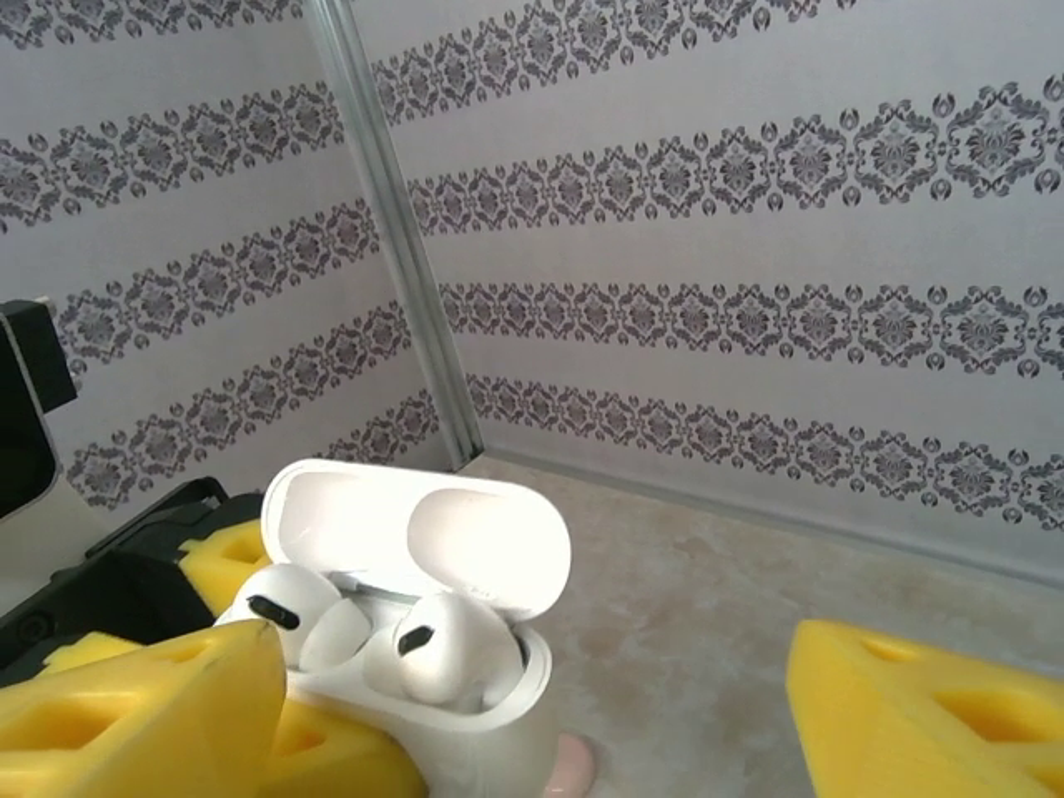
- What does the white earbud at (459,652) measure across, in m?
= 0.017
- What does the case lid at (411,532) measure across, in m?
= 0.021
- How far away does the case lid at (411,532) sit from the point where this was shot, in m?
= 0.111
- What's the spatial distance between the white earbud at (459,652) and the case lid at (411,532), in m?
= 0.025
